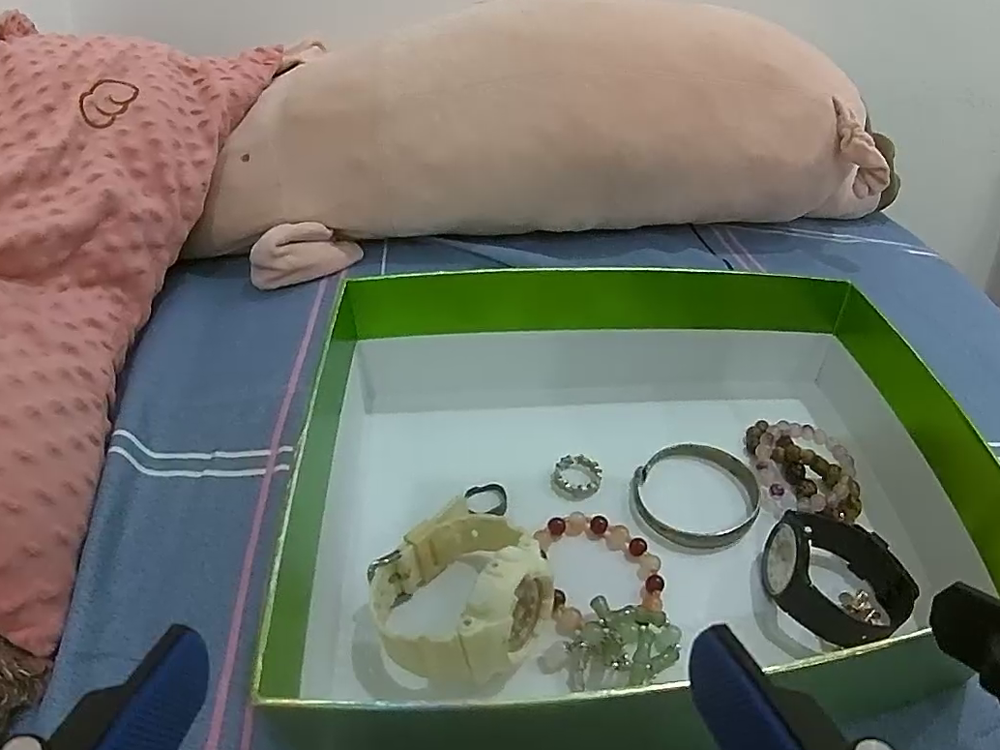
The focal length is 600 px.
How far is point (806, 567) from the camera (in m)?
0.192
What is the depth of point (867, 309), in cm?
24.8
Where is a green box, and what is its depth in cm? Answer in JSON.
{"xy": [626, 725], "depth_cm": 14.0}
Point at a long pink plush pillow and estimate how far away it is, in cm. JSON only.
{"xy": [529, 109], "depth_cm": 37.7}
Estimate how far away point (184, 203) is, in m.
0.381
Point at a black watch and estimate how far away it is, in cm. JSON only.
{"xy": [851, 620], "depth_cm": 18.0}
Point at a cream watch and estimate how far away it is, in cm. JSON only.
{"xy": [485, 646], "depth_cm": 18.1}
